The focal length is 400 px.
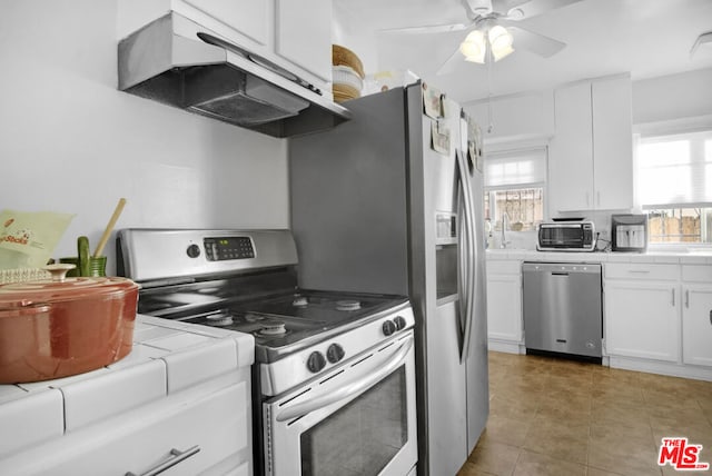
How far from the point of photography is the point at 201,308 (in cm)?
139

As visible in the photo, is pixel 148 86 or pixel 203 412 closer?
pixel 203 412

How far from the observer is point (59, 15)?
3.67 feet

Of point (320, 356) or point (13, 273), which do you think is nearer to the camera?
point (13, 273)

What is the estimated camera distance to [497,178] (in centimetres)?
446

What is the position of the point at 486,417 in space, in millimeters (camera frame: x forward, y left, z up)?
(2205, -716, -985)

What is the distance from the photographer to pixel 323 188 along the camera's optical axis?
1.81 m

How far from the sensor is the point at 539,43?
2.48 meters

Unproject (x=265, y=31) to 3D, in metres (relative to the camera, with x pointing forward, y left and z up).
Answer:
(1.45, 0.33, 0.74)

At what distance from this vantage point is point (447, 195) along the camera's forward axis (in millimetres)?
1744

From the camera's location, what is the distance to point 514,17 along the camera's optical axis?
2.23m

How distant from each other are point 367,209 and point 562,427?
68.4 inches

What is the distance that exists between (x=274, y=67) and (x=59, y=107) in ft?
2.11

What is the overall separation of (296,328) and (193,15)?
0.99m

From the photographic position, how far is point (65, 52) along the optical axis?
3.70 feet

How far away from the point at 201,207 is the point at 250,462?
37.6 inches

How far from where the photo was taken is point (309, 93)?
4.67 feet

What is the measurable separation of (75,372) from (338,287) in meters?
1.22

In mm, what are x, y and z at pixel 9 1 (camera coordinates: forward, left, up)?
(1025, 883, 602)

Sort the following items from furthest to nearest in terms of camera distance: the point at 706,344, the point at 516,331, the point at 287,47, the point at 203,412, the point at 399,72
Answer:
the point at 516,331 > the point at 706,344 > the point at 399,72 > the point at 287,47 > the point at 203,412

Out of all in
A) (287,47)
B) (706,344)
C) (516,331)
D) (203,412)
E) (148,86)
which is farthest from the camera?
(516,331)

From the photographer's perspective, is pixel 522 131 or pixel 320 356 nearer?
pixel 320 356

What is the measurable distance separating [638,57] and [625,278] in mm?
1846
